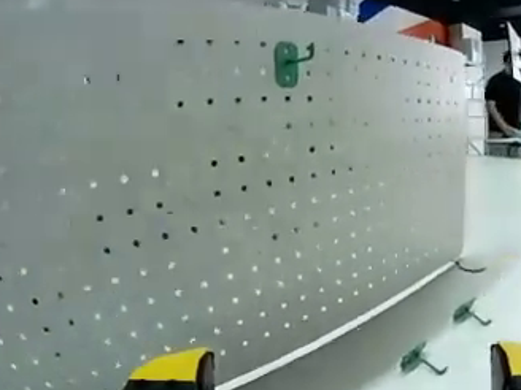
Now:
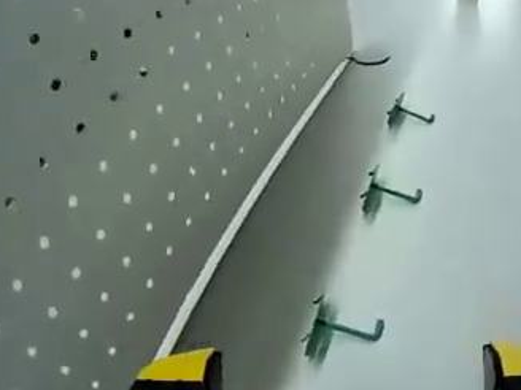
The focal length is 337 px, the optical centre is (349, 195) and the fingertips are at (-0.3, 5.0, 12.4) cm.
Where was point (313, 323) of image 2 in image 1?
out of view
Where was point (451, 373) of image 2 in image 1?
out of view
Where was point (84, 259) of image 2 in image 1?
[193, 313]
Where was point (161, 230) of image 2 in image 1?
[246, 328]
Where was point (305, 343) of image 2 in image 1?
out of view
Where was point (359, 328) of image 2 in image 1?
out of view
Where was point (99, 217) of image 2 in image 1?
[214, 297]
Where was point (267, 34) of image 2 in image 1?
[388, 212]
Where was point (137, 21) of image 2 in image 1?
[292, 182]
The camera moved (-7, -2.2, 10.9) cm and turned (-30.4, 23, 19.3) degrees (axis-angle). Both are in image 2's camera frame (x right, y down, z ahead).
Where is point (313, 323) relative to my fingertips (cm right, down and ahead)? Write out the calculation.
Match in image 1: out of view, so can't triangulate
Depth: about 19.1 cm
Right of the camera: about -2.2 cm
Down from the camera: about 7.7 cm
Offset = (right, down, depth) - fingertips = (-2.2, 7.7, 19.1) - (-0.3, 5.0, 12.4) = (-1.9, 2.7, 6.7) cm
Between the fingers? no
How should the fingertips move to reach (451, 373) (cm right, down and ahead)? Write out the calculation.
Match in image 1: out of view, so can't triangulate
Depth: about 17.3 cm
Right of the camera: about 6.1 cm
Down from the camera: about 10.6 cm
Offset = (right, down, depth) - fingertips = (6.1, 10.6, 17.3) - (-0.3, 5.0, 12.4) = (6.4, 5.6, 4.9) cm
Between the fingers? no
